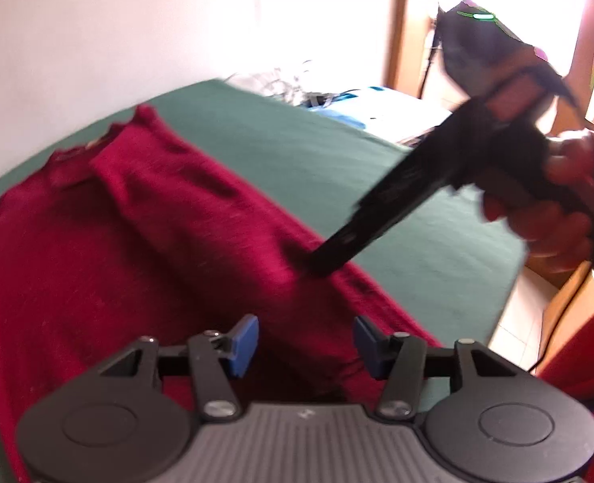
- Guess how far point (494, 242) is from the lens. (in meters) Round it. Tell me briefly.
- From where the picture was taken, point (494, 242) is about 0.26 meters away.
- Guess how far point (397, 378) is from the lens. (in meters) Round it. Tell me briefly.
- From where the picture was taken, point (397, 378) is about 0.07 meters away.
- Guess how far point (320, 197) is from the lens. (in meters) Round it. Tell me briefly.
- From where the picture was taken, point (320, 197) is about 0.31 meters away.
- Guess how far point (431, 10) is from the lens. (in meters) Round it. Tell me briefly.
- From where the picture was taken, point (431, 10) is about 1.10 meters away.
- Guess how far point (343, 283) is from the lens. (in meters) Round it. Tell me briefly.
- From where the picture was taken, point (343, 283) is about 0.20 meters away.
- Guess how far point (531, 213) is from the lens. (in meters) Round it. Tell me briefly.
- From where the picture was taken, point (531, 213) is about 0.13 meters away.
